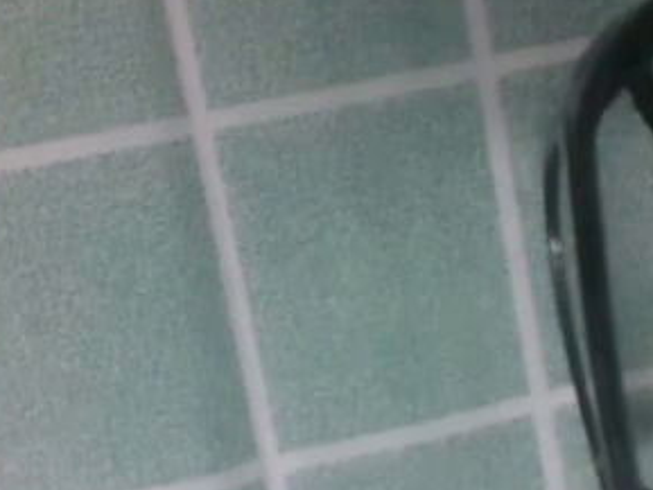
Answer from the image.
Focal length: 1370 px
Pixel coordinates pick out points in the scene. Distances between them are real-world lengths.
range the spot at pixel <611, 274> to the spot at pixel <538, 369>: 17 millimeters
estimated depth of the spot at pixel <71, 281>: 187 millimeters
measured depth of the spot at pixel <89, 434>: 188 millimeters
